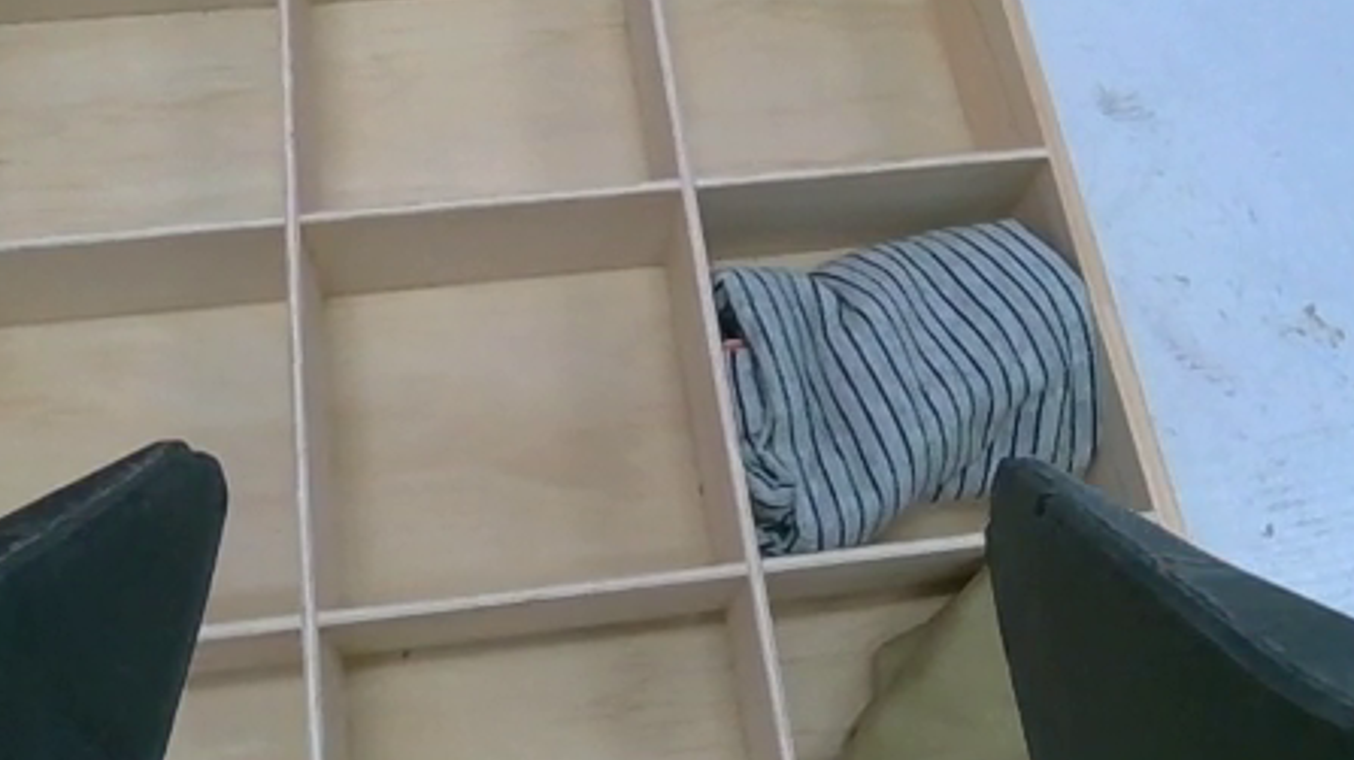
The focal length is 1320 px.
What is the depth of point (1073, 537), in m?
0.118
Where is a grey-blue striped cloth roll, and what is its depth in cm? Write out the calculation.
Position in the image: (910, 352)
Opposite edges: (738, 415), (1093, 354)
Size in pixels = √((1093 - 738)² + (415 - 354)²) = 360 px
Actual size ≈ 10.1 cm
Depth = focal length × actual size / size in pixels = 1320 × 10.1 / 360 = 37.0 cm
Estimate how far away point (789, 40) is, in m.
0.448
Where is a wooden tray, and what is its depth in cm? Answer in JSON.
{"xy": [171, 43], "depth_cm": 43.0}
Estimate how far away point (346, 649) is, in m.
0.350
